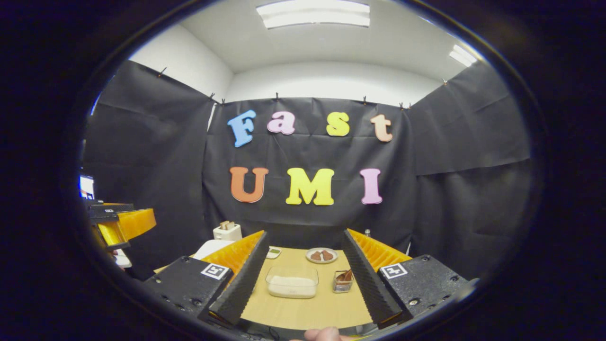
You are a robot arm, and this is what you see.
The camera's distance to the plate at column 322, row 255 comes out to eighty-three centimetres.
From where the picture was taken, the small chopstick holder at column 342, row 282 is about forty-four centimetres away.
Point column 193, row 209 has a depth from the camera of ninety-two centimetres.
